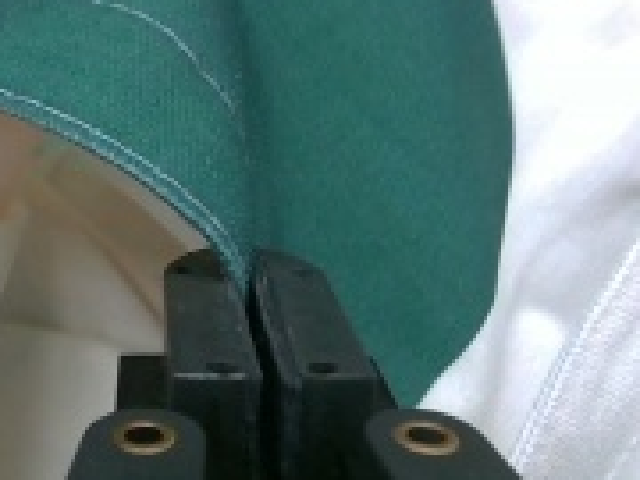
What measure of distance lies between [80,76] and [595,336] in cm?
12.1

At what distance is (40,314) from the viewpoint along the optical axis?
0.778ft

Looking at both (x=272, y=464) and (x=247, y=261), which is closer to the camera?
(x=272, y=464)

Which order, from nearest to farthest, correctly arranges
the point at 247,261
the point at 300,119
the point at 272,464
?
the point at 272,464
the point at 247,261
the point at 300,119

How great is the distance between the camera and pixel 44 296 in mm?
234

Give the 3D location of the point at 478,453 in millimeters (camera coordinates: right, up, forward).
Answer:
(13, -19, 71)

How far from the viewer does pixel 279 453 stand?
8.1cm

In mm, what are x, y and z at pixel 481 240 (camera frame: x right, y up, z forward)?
(34, 0, 180)

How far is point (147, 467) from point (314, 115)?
11.7 cm

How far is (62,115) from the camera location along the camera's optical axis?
9.4 centimetres

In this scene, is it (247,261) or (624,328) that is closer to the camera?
(247,261)

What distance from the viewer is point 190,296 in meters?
0.093

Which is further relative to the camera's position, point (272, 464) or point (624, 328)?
point (624, 328)

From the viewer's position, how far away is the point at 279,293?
9.6cm

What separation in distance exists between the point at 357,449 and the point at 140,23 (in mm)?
74

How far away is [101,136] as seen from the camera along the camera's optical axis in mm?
94

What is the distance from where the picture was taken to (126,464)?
63 mm

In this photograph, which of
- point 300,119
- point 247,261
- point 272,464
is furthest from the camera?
point 300,119

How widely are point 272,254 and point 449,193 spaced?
75 mm

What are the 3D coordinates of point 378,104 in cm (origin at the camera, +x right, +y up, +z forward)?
(1.2, 2.9, 17.3)

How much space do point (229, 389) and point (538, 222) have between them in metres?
0.140

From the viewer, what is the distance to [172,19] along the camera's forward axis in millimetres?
121
